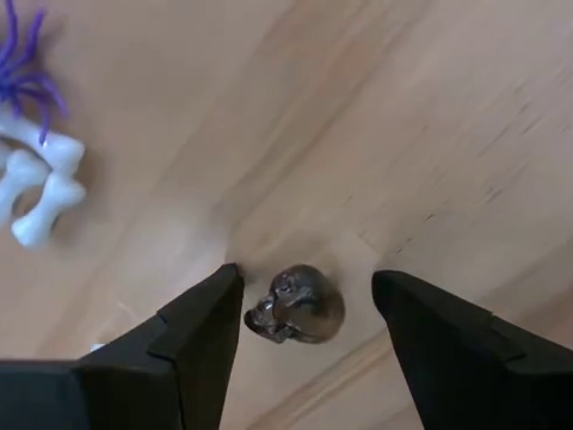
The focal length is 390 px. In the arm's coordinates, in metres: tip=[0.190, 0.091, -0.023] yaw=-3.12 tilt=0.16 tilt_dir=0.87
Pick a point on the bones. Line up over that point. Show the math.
Bones: at (13, 179)
Where the gripper would land: (319, 285)
Gap right in the image ≈ -0.072 m
Gap up in the image ≈ 0.035 m
Image right, in the arm's axes = (cos(yaw), sin(yaw)) = (cos(-3.12), sin(-3.12)) = (-1.000, -0.022)
Image up, in the arm's axes = (-sin(yaw), cos(yaw)) = (0.022, -1.000)
Move = gap right · image right + gap up · image up = -0.072 · (-1.000, -0.022) + 0.035 · (0.022, -1.000) = (0.073, -0.033) m
New position = tip + move = (0.190, 0.091) + (0.073, -0.033) = (0.263, 0.058) m
Distance to move = √(0.073² + (-0.033)²) = 0.080 m
Lined up already (within 0.02 m)? 0.080 ≥ 0.02, so no
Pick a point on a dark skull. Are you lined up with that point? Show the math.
Dark skull: at (296, 303)
Where the gripper would land: (319, 285)
Gap right in the image ≈ -0.006 m
Gap up in the image ≈ 0.002 m
Image right, in the arm's axes = (cos(yaw), sin(yaw)) = (cos(-3.12), sin(-3.12)) = (-1.000, -0.022)
Image up, in the arm's axes = (-sin(yaw), cos(yaw)) = (0.022, -1.000)
Move = gap right · image right + gap up · image up = -0.006 · (-1.000, -0.022) + 0.002 · (0.022, -1.000) = (0.006, -0.002) m
New position = tip + move = (0.190, 0.091) + (0.006, -0.002) = (0.196, 0.089) m
Distance to move = √(0.006² + (-0.002)²) = 0.006 m
Lined up (within 0.02 m)? 0.006 < 0.02, so yes
